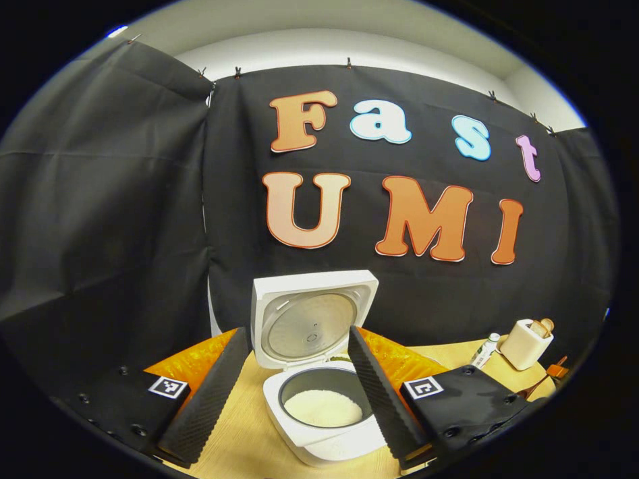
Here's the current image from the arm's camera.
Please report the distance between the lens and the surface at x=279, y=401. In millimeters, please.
291
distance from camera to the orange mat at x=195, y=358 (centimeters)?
9.0
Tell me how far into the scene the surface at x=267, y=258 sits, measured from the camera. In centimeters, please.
85.9
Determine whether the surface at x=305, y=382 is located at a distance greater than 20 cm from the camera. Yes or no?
yes
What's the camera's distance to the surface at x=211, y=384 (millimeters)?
71
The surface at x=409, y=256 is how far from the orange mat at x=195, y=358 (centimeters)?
76.7
